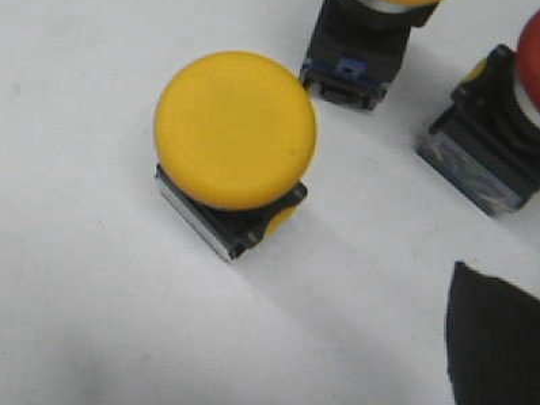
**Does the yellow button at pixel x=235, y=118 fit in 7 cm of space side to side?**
Yes.

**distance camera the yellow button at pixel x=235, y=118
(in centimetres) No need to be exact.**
16

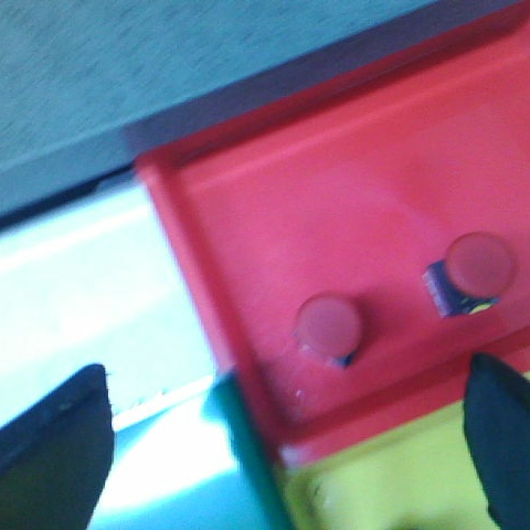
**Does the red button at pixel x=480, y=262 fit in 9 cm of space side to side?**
Yes.

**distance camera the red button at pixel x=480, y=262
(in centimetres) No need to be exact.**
30

